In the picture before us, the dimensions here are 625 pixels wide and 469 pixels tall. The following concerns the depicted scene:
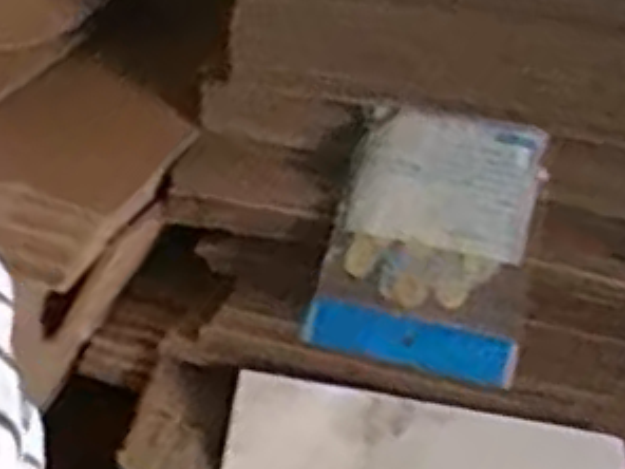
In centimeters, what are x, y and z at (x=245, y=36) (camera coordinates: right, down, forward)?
(-4.6, -13.7, 81.9)

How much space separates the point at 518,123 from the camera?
2.498 feet

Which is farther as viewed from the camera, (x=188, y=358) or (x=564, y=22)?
(x=188, y=358)

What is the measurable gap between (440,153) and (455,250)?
0.215 ft

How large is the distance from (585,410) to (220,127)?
323mm

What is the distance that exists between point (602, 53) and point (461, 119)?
0.10 m

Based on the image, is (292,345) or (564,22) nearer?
(564,22)

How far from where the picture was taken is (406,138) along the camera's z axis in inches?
30.69

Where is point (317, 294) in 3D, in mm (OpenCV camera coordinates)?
(4, 41, 803)

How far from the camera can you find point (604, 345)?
0.78m

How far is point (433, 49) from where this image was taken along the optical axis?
2.573 ft

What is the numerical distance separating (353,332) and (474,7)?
0.749 feet

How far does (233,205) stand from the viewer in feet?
2.75

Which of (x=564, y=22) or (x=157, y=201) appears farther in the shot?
(x=157, y=201)

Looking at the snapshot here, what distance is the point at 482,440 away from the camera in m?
0.79

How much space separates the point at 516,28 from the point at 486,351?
8.16 inches

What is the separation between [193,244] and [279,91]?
0.453ft

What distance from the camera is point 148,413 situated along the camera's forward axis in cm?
87.5

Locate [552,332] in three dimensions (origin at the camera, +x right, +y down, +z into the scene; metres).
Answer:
(0.160, 0.066, 0.793)

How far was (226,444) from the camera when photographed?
0.83 meters

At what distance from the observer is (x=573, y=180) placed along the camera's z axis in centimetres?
76.5
